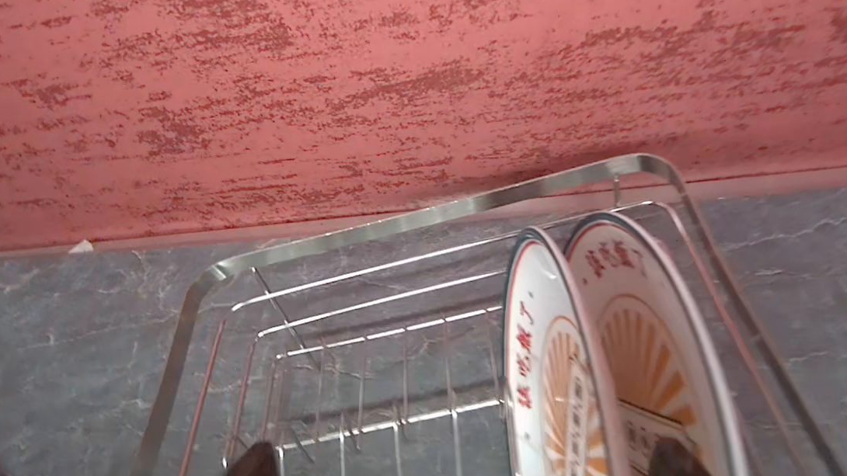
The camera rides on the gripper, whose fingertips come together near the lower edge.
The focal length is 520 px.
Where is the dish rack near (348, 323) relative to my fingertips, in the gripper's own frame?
Left: 8.2 cm / down: 19.9 cm / forward: 26.4 cm.
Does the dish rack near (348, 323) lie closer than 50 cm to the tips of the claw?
Yes.
